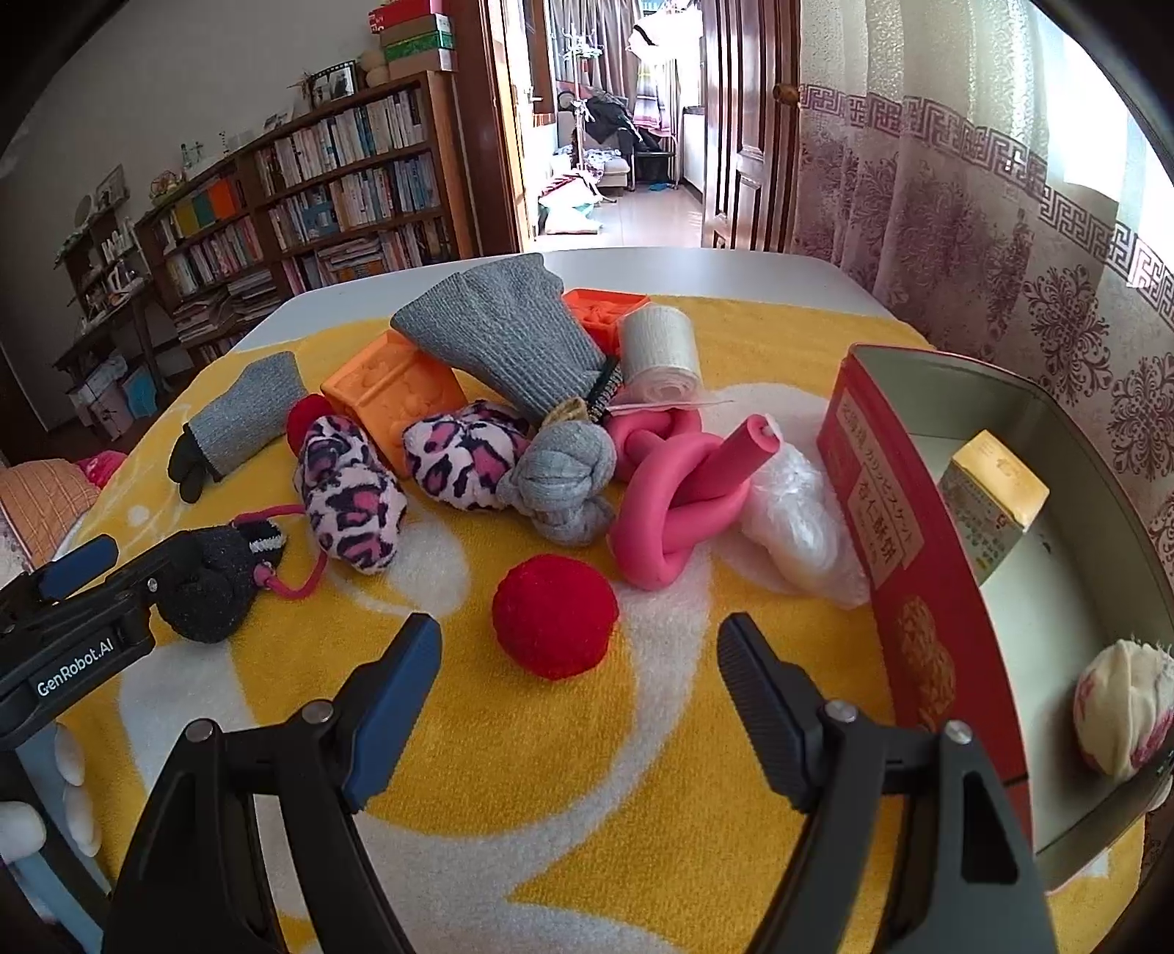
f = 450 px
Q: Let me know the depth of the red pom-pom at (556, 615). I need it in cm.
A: Somewhere near 13.1 cm.
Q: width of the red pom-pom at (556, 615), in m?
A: 0.039 m
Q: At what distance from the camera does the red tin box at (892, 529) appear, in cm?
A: It's roughly 14.3 cm from the lens.
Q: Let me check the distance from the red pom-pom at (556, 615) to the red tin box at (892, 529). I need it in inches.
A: That's roughly 5.1 in.
